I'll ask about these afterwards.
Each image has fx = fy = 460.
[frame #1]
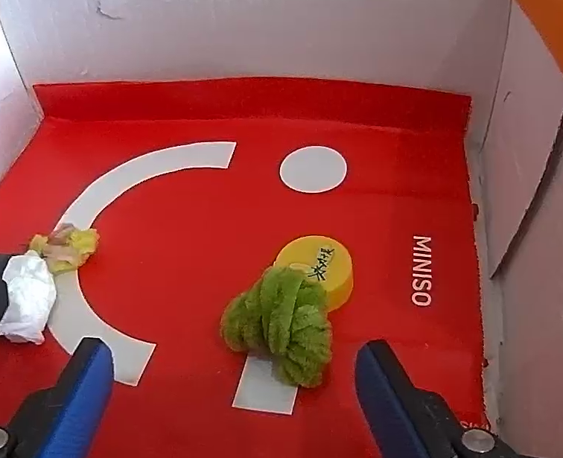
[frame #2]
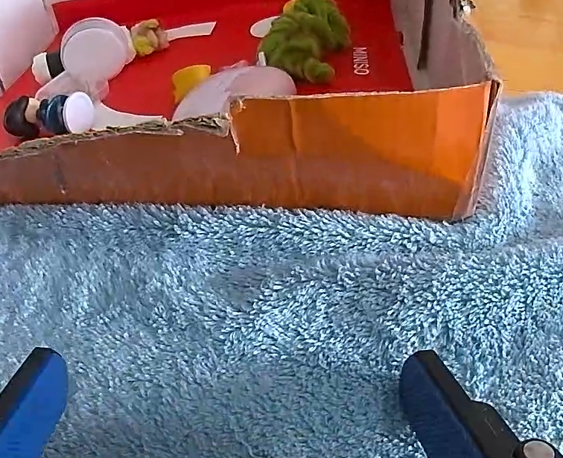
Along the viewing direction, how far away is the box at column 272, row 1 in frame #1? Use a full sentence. Looking through the camera, the box at column 272, row 1 in frame #1 is about 0.201 meters away.
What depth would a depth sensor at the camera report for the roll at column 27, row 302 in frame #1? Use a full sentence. From the look of it, the roll at column 27, row 302 in frame #1 is 0.155 meters from the camera.
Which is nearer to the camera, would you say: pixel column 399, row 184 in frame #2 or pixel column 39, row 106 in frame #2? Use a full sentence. From the camera's viewpoint, the closer of pixel column 399, row 184 in frame #2 and pixel column 39, row 106 in frame #2 is pixel column 399, row 184 in frame #2.
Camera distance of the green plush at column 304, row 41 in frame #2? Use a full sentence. The camera sees the green plush at column 304, row 41 in frame #2 at a depth of 0.210 meters.
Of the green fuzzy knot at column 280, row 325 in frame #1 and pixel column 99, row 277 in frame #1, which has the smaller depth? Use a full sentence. Checking the green fuzzy knot at column 280, row 325 in frame #1 against pixel column 99, row 277 in frame #1, the one with less depth is the green fuzzy knot at column 280, row 325 in frame #1.
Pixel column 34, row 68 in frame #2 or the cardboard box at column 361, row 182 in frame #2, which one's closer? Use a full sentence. Out of the cardboard box at column 361, row 182 in frame #2 and pixel column 34, row 68 in frame #2, closest to the camera is the cardboard box at column 361, row 182 in frame #2.
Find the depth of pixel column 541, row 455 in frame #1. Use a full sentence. Pixel column 541, row 455 in frame #1 is at a depth of 0.101 meters.
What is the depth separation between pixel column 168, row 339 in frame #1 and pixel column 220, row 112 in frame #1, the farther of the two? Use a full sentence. The depth of pixel column 220, row 112 in frame #1 minus the depth of pixel column 168, row 339 in frame #1 comes out to 0.082 meters.
